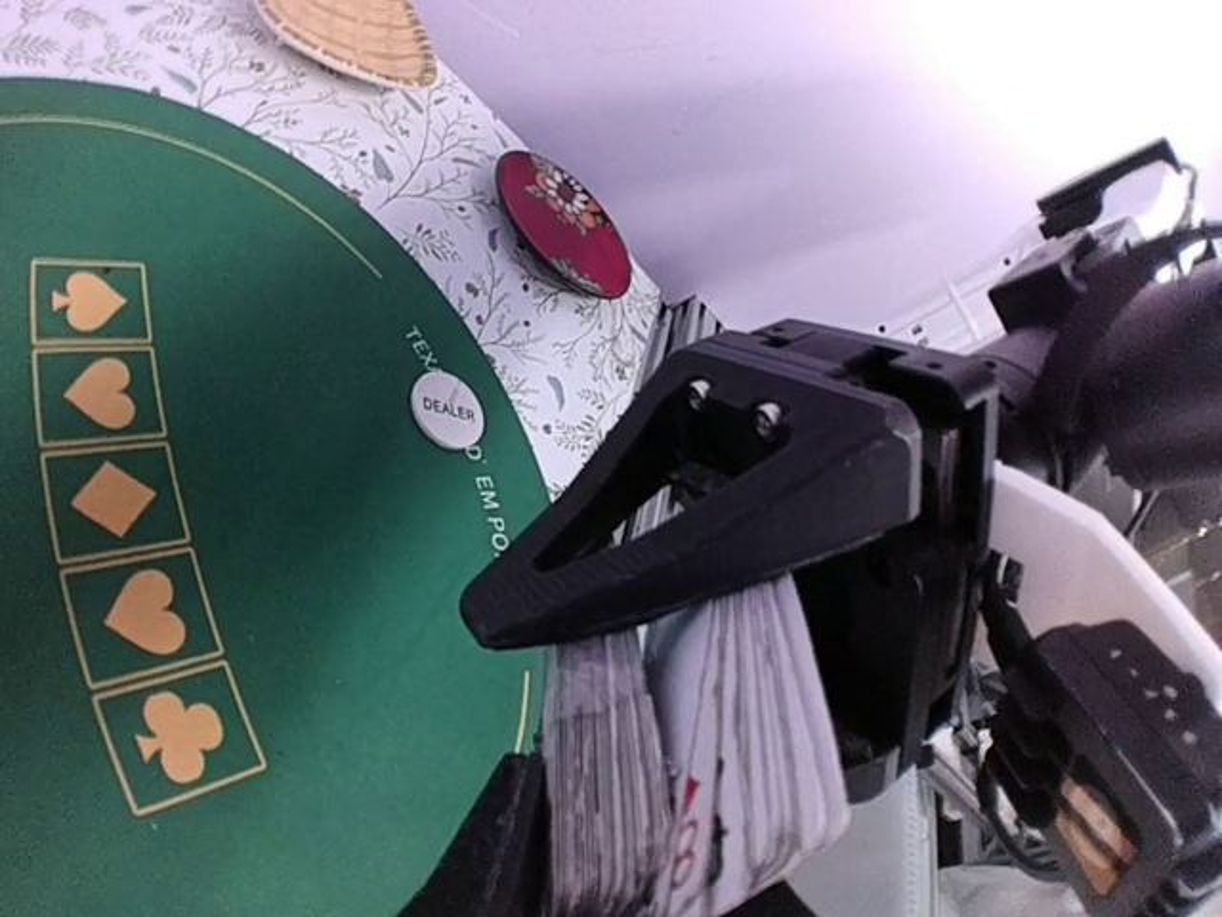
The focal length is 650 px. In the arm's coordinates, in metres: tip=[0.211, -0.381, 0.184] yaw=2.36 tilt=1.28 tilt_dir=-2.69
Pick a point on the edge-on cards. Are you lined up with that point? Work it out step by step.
Edge-on cards: pixel (688, 767)
Where the gripper would land if lowered straight down: (249, 805)
Gap right in the picture: about -0.006 m (measured parallel to the ground, though from here the point appears right of the landing spot)
Gap up in the picture: about -0.001 m
Picture right, in the arm's axes = (cos(yaw), sin(yaw)) = (cos(2.36), sin(2.36)) = (-0.710, 0.704)
Picture up, in the arm's axes = (-sin(yaw), cos(yaw)) = (-0.704, -0.710)
Move = gap right * picture right + gap up * picture up = -0.006 * (-0.710, 0.704) + (-0.001) * (-0.704, -0.710) = (0.005, -0.004) m
New position = tip + move = (0.211, -0.381) + (0.005, -0.004) = (0.216, -0.385) m
Length of the move = sqrt(0.005^2 + (-0.004)^2) = 0.006 m
Lined up (within 0.02 m)? 0.006 < 0.02, so yes
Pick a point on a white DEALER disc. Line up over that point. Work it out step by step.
White DEALER disc: pixel (449, 409)
Where the gripper would land if lowered straight down: (249, 805)
Gap right in the picture: about 0.052 m
Gap up in the picture: about 0.221 m
Picture right, in the arm's axes = (cos(yaw), sin(yaw)) = (cos(2.36), sin(2.36)) = (-0.710, 0.704)
Picture up, in the arm's axes = (-sin(yaw), cos(yaw)) = (-0.704, -0.710)
Move = gap right * picture right + gap up * picture up = 0.052 * (-0.710, 0.704) + 0.221 * (-0.704, -0.710) = (-0.193, -0.120) m
New position = tip + move = (0.211, -0.381) + (-0.193, -0.120) = (0.018, -0.501) m
Length of the move = sqrt((-0.193)^2 + (-0.120)^2) = 0.227 m
Already lined up (within 0.02 m)? 0.227 >= 0.02, so no
